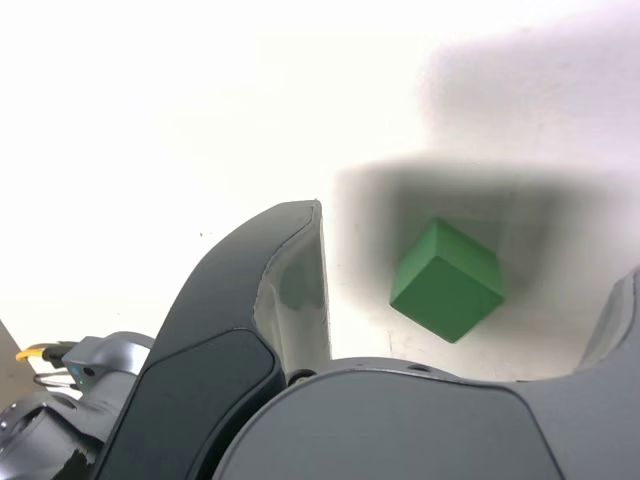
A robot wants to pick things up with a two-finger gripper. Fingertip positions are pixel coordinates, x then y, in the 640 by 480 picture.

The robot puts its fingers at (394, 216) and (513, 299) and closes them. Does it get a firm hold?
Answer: Yes

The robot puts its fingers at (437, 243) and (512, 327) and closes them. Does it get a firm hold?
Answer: No

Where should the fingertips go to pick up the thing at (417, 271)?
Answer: [[369, 275], [526, 270]]

